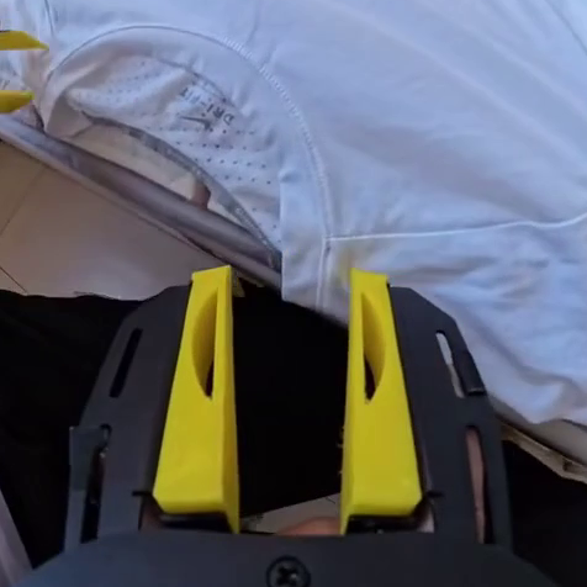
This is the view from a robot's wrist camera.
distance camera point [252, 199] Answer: I'd estimate 19.0 centimeters.
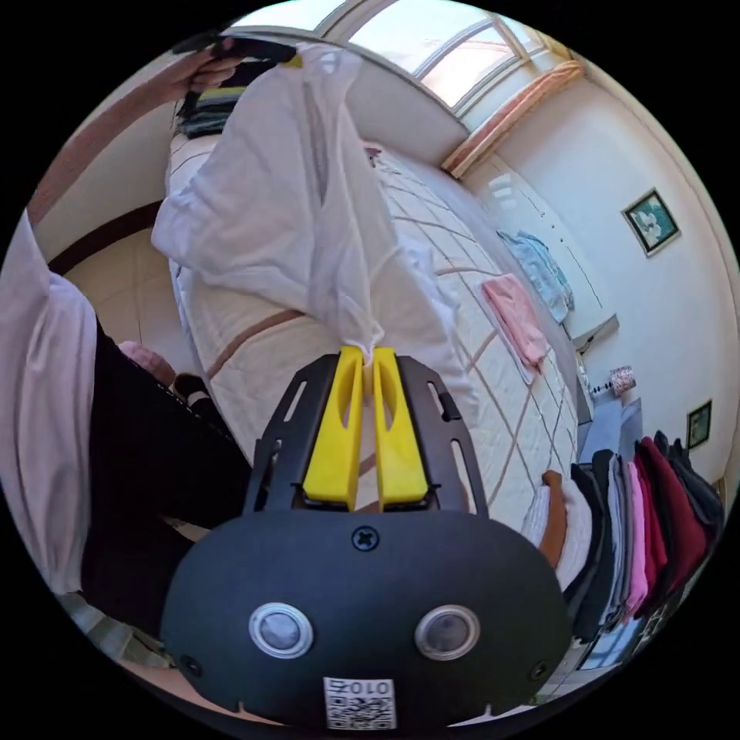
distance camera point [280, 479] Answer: I'd estimate 6.2 centimeters.
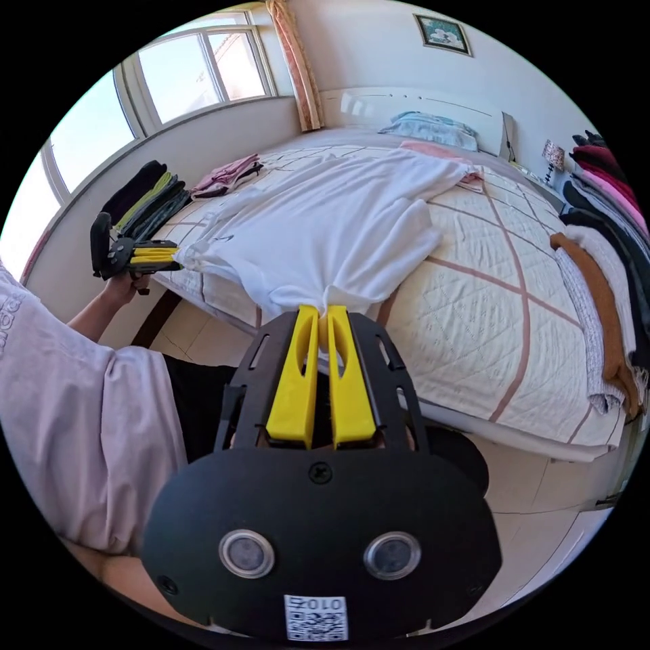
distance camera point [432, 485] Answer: I'd estimate 4.0 centimeters.
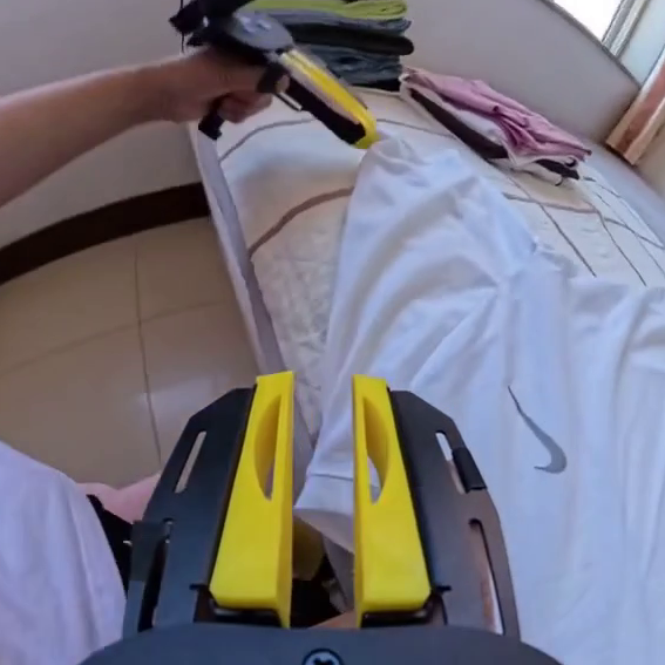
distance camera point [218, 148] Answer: I'd estimate 44.4 centimeters.
